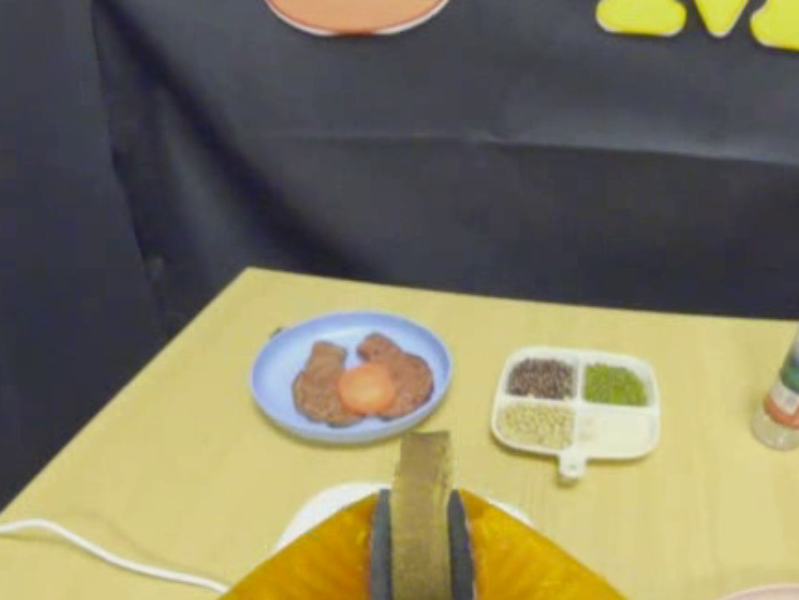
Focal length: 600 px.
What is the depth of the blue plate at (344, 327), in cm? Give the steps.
Real span ~ 20.2 cm
Opposite edges: (251, 378), (451, 378)
Apparent span = 451 - 251 = 200 px
Depth = focal length * real span / apparent span = 600 * 20.2 / 200 = 60.6 cm
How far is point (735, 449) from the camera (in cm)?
48.4
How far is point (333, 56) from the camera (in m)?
0.76
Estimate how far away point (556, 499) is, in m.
0.44
